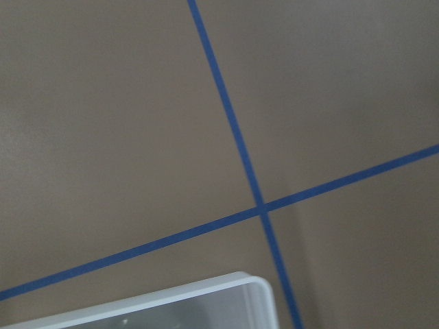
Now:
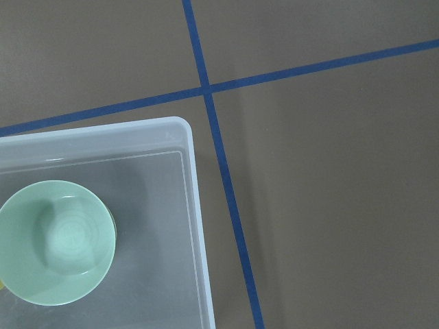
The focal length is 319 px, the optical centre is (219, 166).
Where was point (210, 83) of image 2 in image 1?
[266, 201]
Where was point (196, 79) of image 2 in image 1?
[250, 198]
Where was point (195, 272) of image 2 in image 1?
out of view
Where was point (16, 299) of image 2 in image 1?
out of view
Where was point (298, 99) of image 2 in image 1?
[359, 209]
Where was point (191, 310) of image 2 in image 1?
out of view
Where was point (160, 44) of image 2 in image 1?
[209, 166]
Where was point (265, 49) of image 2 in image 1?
[316, 159]
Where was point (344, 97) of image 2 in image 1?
[407, 201]
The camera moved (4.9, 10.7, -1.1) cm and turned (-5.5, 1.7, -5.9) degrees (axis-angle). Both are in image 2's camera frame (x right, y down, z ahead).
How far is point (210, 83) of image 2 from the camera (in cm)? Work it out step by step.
Same point in image 1: (266, 201)
Lens distortion: small
Without the rotation = (266, 201) rotated by (5.5, -1.7, 5.9) degrees = (254, 174)
Disparity in y = 174 - 83 = 91 px
Pixels from centre = 174 - 166 = 8 px
Depth = (focal length * move down - pixels from centre * move ahead) / disparity = (319 * 10.7 - 8 * (-1.1)) / 91 = (3413.3 - (-8.8)) / 91 = 3422.1 / 91 = 37.6 cm
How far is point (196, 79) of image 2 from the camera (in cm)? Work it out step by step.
Same point in image 1: (250, 198)
Lens distortion: small
Without the rotation = (250, 198) rotated by (5.5, -1.7, 5.9) degrees = (238, 170)
Disparity in y = 170 - 79 = 91 px
Pixels from centre = 170 - 166 = 4 px
Depth = (focal length * move down - pixels from centre * move ahead) / disparity = (319 * 10.7 - 4 * (-1.1)) / 91 = (3413.3 - (-4.4)) / 91 = 3417.7 / 91 = 37.6 cm
